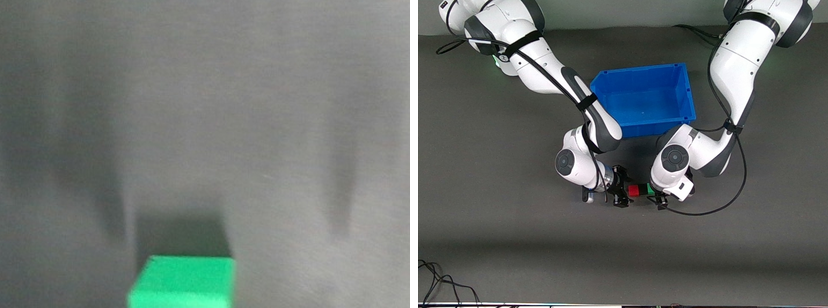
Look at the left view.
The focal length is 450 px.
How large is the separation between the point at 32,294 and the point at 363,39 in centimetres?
17.2

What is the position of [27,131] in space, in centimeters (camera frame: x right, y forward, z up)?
(-6.8, 18.8, 0.9)

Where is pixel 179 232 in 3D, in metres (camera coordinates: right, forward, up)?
(-0.010, 0.188, -0.032)

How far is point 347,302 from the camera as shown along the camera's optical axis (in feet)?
0.605

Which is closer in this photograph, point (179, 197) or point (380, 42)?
point (380, 42)

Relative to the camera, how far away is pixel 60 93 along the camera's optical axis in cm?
18.3

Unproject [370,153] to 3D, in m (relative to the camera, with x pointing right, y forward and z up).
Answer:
(0.066, 0.172, 0.000)

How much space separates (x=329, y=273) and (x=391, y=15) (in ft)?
0.350

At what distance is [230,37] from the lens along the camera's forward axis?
0.171 meters

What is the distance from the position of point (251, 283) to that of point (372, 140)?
7.8 centimetres

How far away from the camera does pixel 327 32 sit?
16.6cm

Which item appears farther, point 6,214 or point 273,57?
point 6,214

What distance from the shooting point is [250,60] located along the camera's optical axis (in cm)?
17.2

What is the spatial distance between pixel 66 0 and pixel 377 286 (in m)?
0.167

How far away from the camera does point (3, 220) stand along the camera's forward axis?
19.6 cm

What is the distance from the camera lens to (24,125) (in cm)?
18.7

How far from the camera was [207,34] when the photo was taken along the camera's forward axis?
17.2 centimetres

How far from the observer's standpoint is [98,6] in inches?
6.88

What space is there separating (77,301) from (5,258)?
0.035 m

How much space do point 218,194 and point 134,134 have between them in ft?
0.132
